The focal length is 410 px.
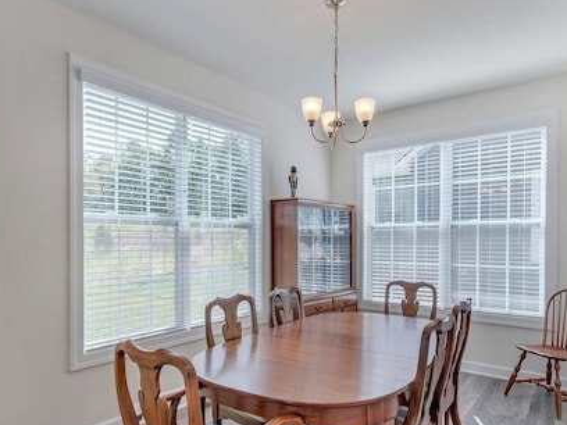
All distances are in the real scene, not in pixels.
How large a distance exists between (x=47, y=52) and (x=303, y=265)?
2.78 meters

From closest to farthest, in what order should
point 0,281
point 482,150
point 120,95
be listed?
point 0,281 < point 120,95 < point 482,150

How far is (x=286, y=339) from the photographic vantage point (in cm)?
242

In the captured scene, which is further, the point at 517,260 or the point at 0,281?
the point at 517,260

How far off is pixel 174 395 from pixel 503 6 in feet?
9.66

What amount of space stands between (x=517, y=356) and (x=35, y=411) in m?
4.05

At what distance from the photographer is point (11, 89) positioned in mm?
2424

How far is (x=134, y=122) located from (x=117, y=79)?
0.30 meters

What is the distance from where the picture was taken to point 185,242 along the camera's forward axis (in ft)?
11.0

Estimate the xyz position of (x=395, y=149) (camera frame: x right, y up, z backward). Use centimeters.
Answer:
(126, 70, -482)

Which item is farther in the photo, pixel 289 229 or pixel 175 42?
pixel 289 229

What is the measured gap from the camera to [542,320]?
12.5 feet

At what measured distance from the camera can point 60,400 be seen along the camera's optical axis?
2.50 metres

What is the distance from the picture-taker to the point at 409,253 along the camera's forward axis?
4659 mm

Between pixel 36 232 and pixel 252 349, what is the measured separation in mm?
1490

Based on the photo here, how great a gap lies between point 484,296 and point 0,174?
4.19 meters

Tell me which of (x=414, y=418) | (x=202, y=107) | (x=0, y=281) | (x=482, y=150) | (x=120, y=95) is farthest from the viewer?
(x=482, y=150)

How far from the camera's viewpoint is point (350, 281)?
4792 millimetres

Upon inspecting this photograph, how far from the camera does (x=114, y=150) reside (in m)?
2.92

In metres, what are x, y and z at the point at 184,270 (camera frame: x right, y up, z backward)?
(-0.82, -0.48, -3.35)

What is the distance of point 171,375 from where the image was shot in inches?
127

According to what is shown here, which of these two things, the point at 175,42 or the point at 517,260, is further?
the point at 517,260

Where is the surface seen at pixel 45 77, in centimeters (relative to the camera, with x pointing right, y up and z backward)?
(-147, 83, -259)
